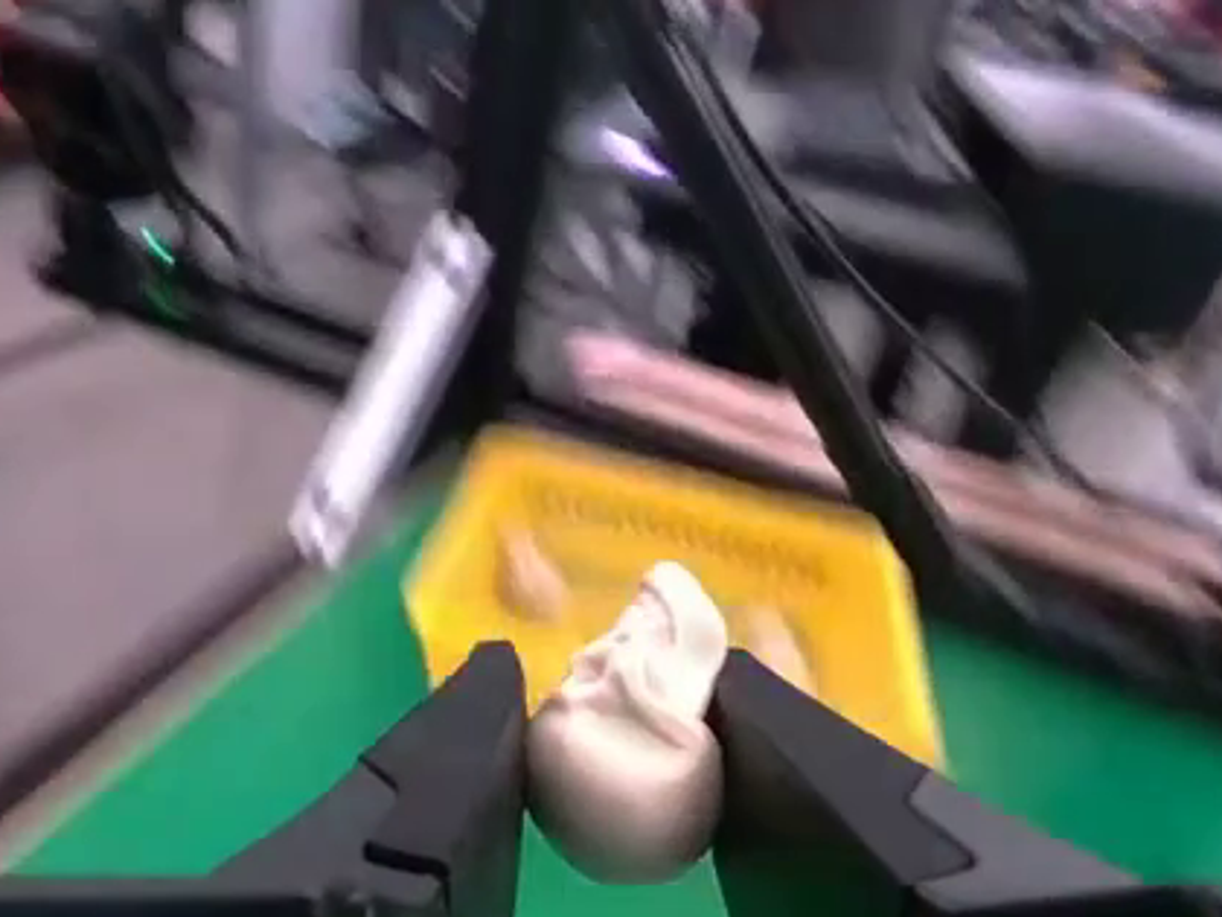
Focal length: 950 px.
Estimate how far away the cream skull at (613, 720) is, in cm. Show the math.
Actual span ≈ 1.6 cm
Edges: (537, 718), (703, 724)
Span in pixels = √((703 - 537)² + (724 - 718)²) = 166 px
Depth = focal length × actual span / span in pixels = 950 × 1.6 / 166 = 9.2 cm
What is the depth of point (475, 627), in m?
0.330
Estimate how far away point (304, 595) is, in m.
0.369
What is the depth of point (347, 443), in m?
0.408
